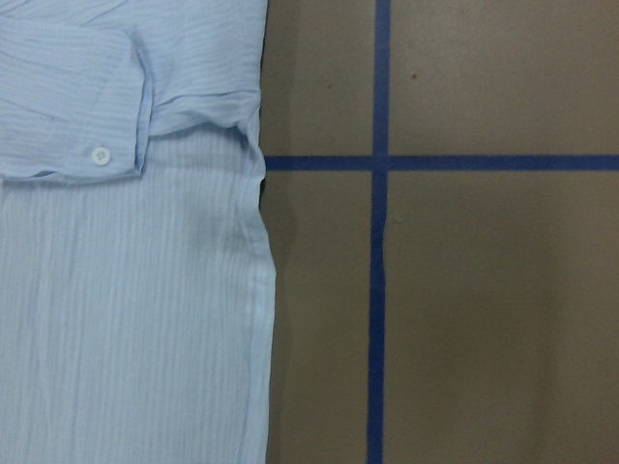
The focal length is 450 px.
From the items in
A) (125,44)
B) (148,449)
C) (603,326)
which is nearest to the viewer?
(603,326)

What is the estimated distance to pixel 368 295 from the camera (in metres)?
0.277

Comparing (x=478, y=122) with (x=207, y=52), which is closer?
(x=478, y=122)

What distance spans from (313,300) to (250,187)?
0.273 feet

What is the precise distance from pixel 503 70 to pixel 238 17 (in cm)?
17.4

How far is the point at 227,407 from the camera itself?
10.98 inches

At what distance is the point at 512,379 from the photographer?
0.860 feet

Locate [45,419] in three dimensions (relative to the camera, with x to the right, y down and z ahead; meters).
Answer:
(-0.176, 0.125, 0.295)

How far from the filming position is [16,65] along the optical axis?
32.5cm

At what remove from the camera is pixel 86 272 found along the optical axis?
301 millimetres

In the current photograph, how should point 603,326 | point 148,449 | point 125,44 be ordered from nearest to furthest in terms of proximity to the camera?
point 603,326 → point 148,449 → point 125,44

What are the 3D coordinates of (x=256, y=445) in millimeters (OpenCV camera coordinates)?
(-33, 132, 274)

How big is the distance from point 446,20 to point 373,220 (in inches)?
5.40

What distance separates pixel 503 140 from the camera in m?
0.275

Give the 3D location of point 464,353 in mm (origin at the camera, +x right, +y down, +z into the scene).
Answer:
(92, 73, 267)

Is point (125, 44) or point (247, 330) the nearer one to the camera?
point (247, 330)

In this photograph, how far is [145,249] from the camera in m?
0.297

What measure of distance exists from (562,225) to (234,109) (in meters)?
0.213

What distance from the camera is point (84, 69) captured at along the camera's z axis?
12.48 inches

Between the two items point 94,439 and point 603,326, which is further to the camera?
point 94,439

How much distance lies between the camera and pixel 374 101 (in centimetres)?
28.9

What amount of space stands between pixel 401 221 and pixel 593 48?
15.8 centimetres
